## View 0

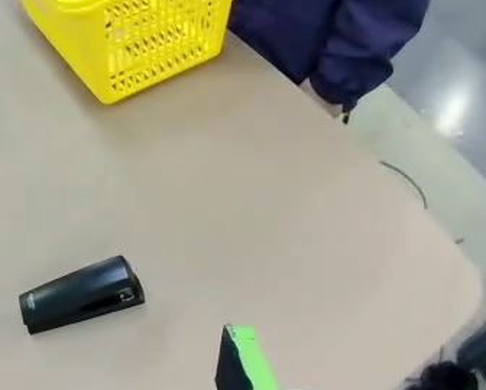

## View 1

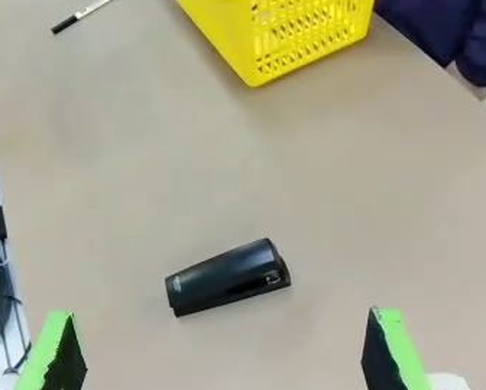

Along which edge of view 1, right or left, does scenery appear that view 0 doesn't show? left
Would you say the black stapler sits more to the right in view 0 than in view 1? no
